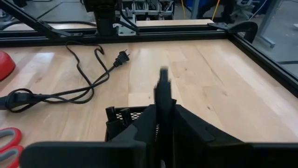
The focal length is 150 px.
Query: What lateral offset do the fingertips have to make up to be aligned with the slim black pen located at (163, 86) in cm?
Result: 0.1 centimetres to the left.
